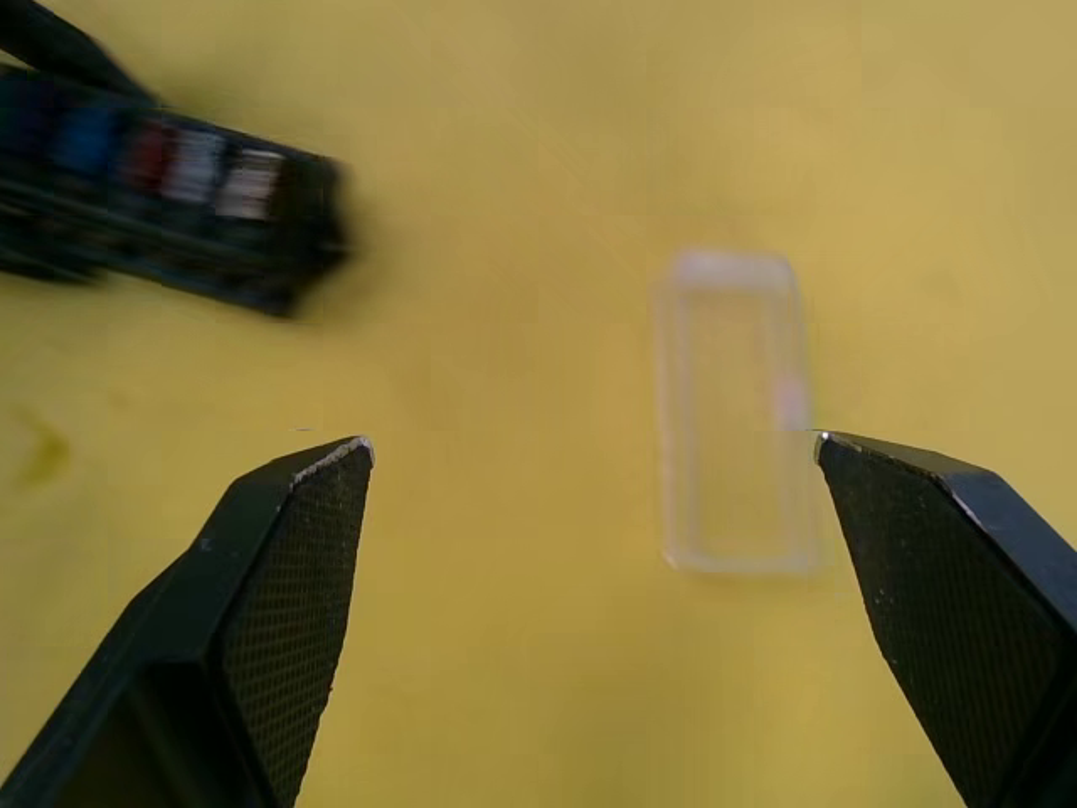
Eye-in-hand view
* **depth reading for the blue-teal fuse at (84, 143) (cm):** 17.1
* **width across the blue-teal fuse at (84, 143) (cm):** 1.6
